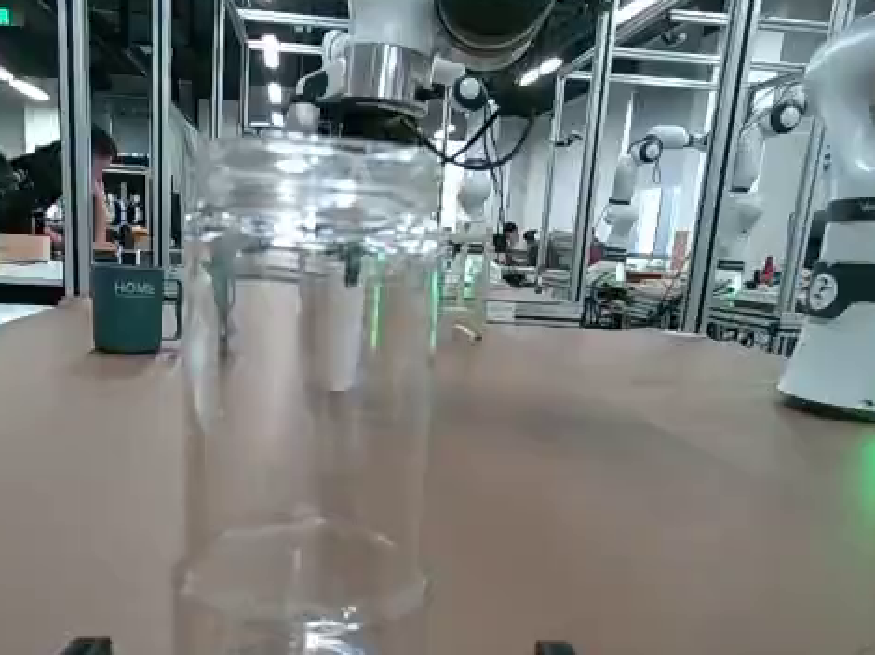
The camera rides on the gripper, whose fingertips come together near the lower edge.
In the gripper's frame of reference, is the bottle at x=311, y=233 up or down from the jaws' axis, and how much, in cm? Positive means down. -8.7
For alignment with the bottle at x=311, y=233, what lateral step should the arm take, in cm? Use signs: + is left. 0.2
